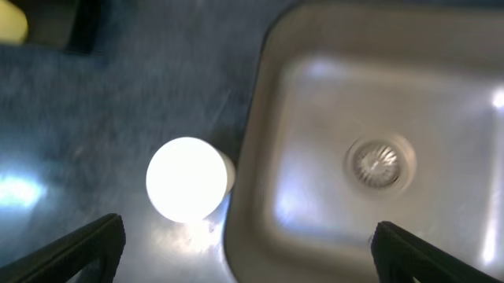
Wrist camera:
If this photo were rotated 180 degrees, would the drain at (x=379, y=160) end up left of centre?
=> yes
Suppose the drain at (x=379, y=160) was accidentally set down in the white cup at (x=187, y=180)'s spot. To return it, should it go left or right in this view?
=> right
